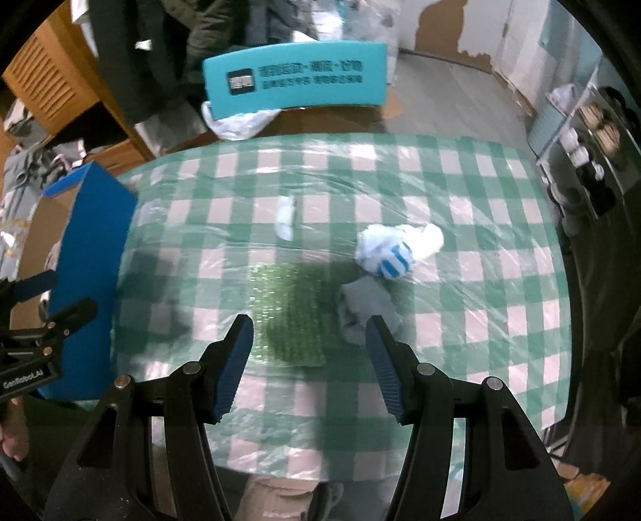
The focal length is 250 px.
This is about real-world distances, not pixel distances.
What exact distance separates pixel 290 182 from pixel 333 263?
115mm

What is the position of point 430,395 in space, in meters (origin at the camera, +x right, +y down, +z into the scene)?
(0.037, 0.042, 0.061)

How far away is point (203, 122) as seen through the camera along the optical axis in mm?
721

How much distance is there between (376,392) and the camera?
21.0 centimetres

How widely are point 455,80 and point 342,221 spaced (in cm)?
136.9

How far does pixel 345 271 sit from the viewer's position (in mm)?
263

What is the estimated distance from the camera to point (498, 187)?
0.26 m

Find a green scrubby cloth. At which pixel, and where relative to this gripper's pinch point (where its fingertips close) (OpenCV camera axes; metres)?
(295, 317), offset (-0.016, 0.020, 0.107)

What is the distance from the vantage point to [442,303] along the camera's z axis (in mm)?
237

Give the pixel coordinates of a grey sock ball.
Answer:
(369,311)

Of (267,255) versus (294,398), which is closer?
(294,398)

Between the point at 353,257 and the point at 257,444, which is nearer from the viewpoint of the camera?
the point at 257,444

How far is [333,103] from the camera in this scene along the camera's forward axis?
412 millimetres

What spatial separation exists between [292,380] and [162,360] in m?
0.15

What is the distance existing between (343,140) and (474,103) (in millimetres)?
1129

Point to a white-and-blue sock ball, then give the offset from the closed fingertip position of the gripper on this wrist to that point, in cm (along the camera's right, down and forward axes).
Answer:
(397, 251), offset (7.9, -4.4, 8.8)

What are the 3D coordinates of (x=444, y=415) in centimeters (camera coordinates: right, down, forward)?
(3.8, 4.4, 5.2)

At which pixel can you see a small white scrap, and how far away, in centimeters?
(285, 219), 27.3 centimeters

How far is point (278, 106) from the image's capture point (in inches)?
16.24

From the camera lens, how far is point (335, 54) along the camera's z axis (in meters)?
0.33

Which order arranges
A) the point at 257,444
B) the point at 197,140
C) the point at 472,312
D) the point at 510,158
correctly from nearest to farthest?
the point at 257,444, the point at 472,312, the point at 510,158, the point at 197,140
